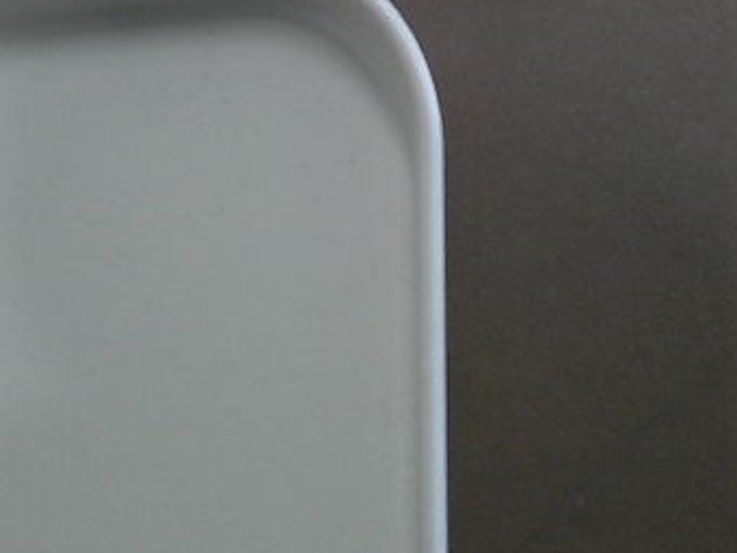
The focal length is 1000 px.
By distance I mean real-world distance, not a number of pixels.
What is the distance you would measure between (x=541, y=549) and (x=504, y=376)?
0.031 metres

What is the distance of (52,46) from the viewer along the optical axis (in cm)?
19.6

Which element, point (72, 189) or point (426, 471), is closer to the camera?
point (426, 471)

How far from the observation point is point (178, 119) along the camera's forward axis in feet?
0.615

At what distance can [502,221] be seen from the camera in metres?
0.184

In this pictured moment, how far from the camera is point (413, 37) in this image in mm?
187

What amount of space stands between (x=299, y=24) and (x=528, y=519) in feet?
0.323

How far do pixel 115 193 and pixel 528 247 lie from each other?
79 mm

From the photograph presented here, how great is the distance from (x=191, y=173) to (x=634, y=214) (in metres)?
0.081

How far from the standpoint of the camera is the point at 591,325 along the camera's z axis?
7.09 inches

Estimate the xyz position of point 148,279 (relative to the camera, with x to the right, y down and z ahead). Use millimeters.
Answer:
(-42, 1, 188)

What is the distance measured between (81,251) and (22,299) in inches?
0.61

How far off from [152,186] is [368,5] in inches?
2.11

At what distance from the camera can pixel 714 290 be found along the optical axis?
0.576 feet

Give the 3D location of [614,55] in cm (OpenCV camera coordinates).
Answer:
(4.5, -4.0, 18.0)

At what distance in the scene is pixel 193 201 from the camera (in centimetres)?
18.6

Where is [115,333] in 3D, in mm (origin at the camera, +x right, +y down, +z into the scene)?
(-48, 11, 190)

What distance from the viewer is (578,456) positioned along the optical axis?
180 millimetres

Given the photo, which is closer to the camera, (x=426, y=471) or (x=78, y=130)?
(x=426, y=471)

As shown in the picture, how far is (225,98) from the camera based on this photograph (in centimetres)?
18.5
